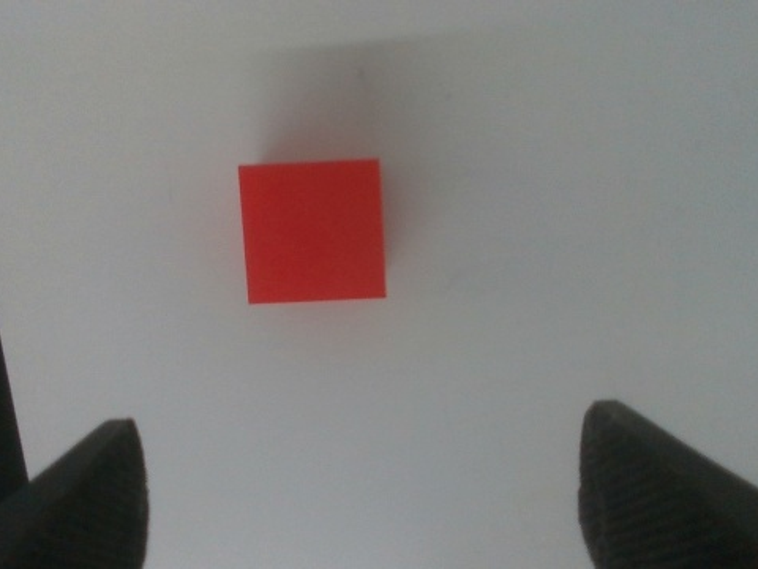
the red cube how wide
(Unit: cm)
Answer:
approximately 4.8 cm
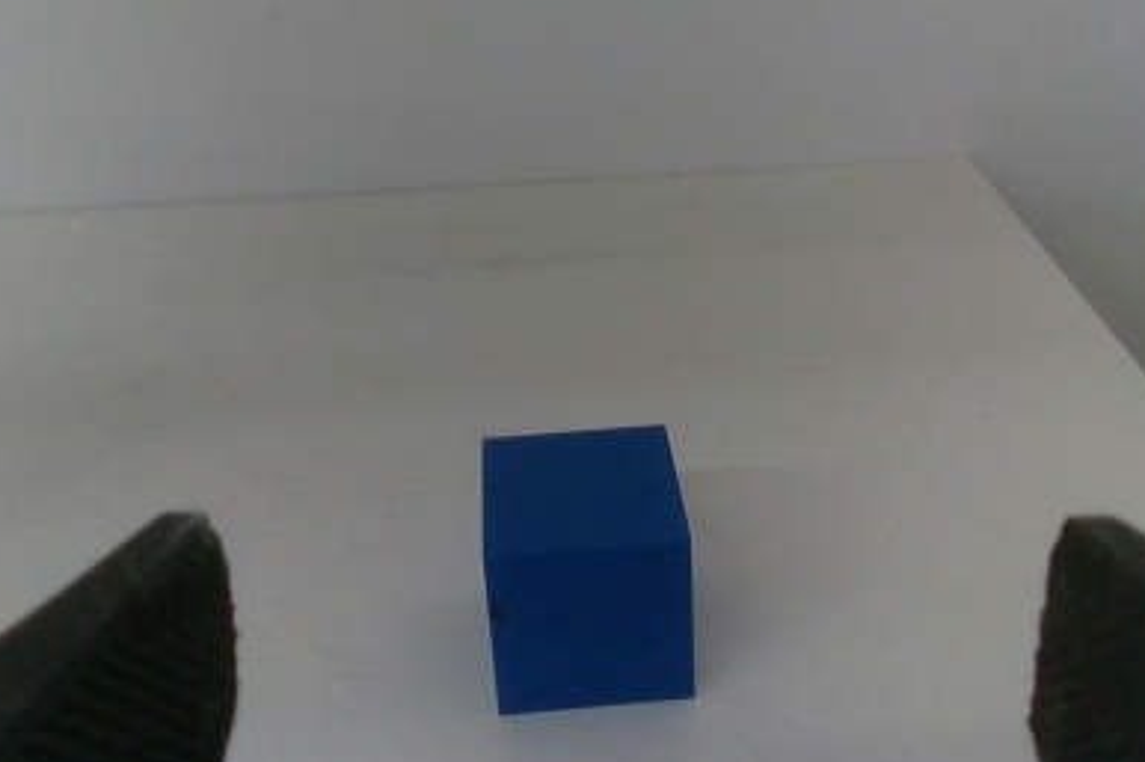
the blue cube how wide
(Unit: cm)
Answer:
approximately 4.8 cm
